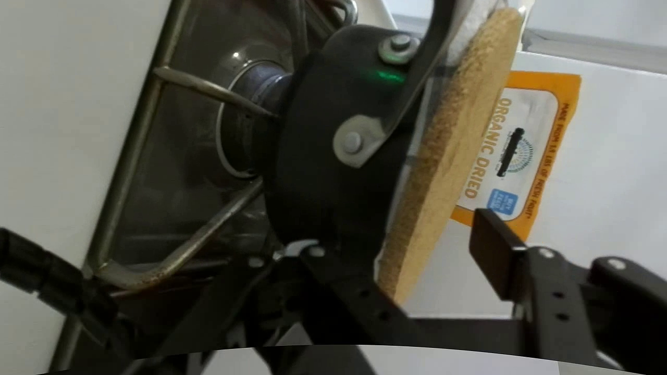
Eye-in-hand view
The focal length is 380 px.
**At which pixel can you see the mat, and how far away, in mm?**
(443, 155), 151 millimetres

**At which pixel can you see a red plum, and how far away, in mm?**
Can't see any red plum.

**Give me the depth of the surface at (560, 236). Answer in mm.**
387 millimetres.

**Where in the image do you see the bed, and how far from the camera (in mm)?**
Can't see any bed.

